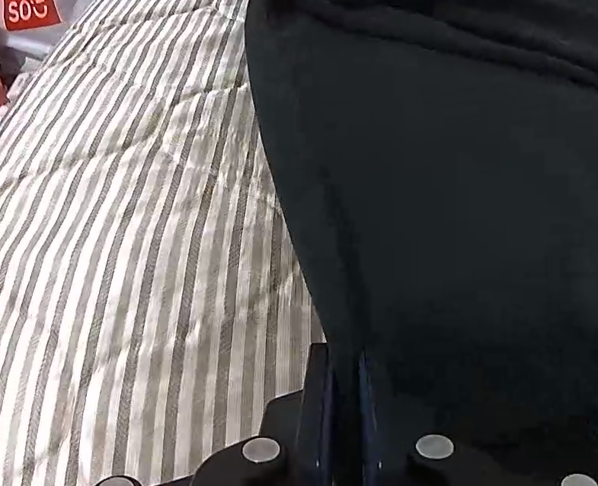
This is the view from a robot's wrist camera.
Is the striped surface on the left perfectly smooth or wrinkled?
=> The striped surface is wrinkled.
For this image, is the camera closer to the striped bed at (106, 242) or not, when compared with the point at (321, 413)? Write 1 for yes and 0 for no.
=> 0
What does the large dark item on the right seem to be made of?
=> Soft fabric
Is the black sweater at (540, 181) further back in the scene than the point at (292, 199)? Write 1 for yes and 0 for no.
=> 1
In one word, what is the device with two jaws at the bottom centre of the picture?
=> Gripper
How far are the striped bed at (106, 242) and the black sweater at (540, 181) from each other (centimeters)? No need to be exact. Don't use digits.
=> Twenty centimetres.
